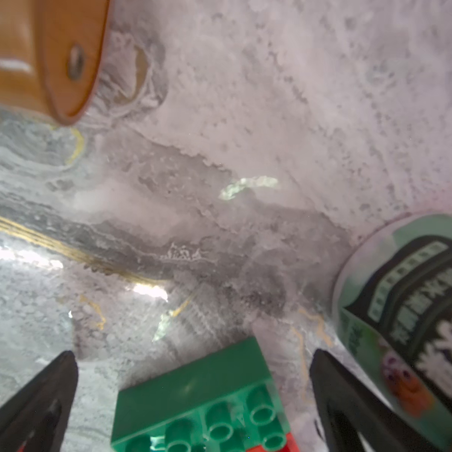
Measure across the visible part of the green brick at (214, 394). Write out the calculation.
True size ≈ 6.5 cm
Edges: (118, 394), (278, 394)
Apparent size = 278 - 118 = 160 px
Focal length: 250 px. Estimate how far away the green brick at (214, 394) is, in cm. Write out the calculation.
Distance from the camera = focal length · true size / apparent size = 250 · 6.5 / 160 = 10.2 cm
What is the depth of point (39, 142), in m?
0.073
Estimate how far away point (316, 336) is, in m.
0.112
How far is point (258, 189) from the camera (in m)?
0.086
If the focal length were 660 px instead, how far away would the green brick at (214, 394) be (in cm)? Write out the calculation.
Distance from the camera = focal length · true size / apparent size = 660 · 6.5 / 160 = 26.8 cm
